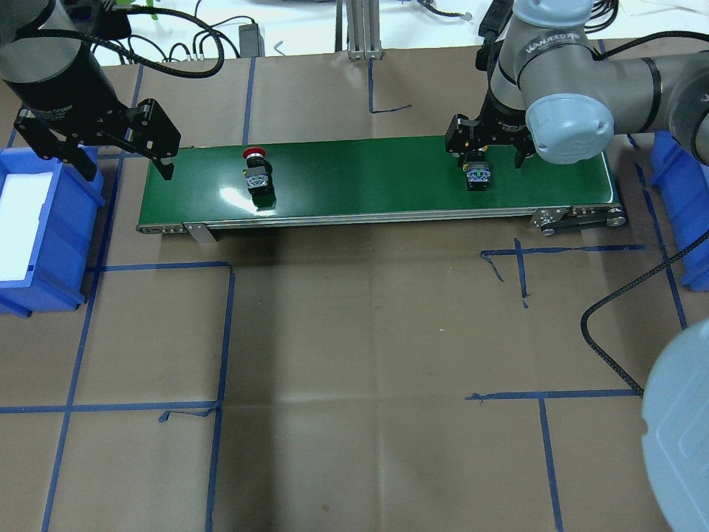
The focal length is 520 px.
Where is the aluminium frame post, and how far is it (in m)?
(363, 22), 0.987 m
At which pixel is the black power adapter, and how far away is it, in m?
(252, 43), 1.209 m
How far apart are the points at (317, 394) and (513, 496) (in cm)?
31.5
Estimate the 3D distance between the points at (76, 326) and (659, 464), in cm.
87.2
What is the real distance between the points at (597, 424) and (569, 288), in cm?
21.4
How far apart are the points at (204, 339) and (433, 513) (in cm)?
43.8
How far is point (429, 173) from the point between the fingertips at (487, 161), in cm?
9.9
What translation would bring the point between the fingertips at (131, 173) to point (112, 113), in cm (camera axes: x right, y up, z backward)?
2.7, 3.9, 10.0
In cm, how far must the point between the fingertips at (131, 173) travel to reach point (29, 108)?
14.4
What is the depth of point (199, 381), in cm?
81.1
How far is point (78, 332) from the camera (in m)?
0.863
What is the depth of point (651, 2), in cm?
120.0
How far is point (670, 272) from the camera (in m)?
0.849
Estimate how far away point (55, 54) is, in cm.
41.6
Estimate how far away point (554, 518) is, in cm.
71.0
